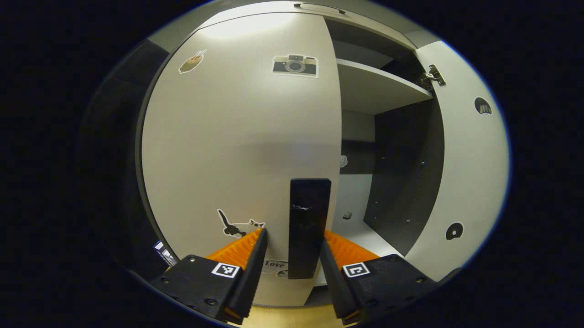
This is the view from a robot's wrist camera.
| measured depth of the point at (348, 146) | 40.5 cm |
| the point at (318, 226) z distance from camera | 10.5 cm |
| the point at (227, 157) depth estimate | 12.3 cm |
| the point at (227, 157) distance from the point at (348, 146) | 36.6 cm |
